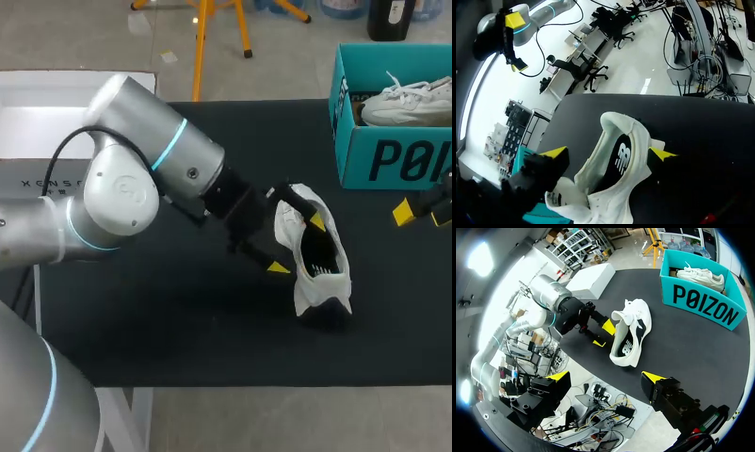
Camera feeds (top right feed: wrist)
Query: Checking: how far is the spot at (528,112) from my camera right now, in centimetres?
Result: 223.6
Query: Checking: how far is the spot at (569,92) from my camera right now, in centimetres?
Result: 319.2
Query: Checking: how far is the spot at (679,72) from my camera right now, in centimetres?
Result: 71.7
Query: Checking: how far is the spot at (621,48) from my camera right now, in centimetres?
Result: 239.2
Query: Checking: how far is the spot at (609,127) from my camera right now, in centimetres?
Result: 18.1
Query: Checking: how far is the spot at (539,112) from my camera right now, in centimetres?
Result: 278.1
